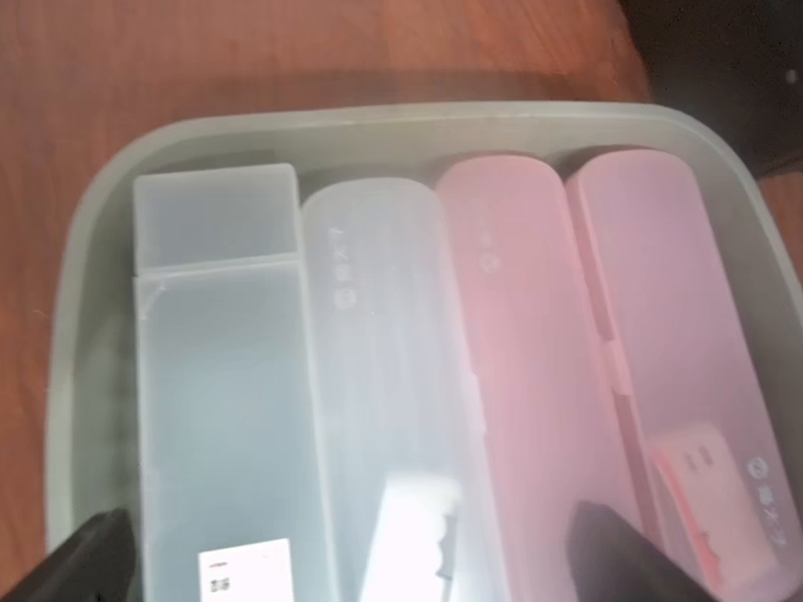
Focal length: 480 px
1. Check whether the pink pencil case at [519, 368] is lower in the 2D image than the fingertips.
No.
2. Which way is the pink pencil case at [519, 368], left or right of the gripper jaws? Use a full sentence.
Relative to the gripper, the pink pencil case at [519, 368] is on the right.
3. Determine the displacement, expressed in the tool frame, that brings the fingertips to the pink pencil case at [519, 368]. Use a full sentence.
The TCP reaches the pink pencil case at [519, 368] after a tool-frame translation of 0.081 m to the right, 0.071 m down and 0.129 m forward.
